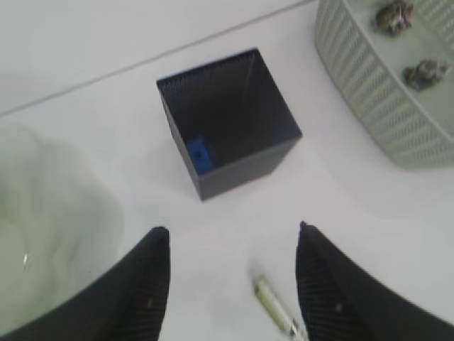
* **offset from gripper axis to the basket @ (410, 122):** right by 13.4 cm, up by 0.3 cm
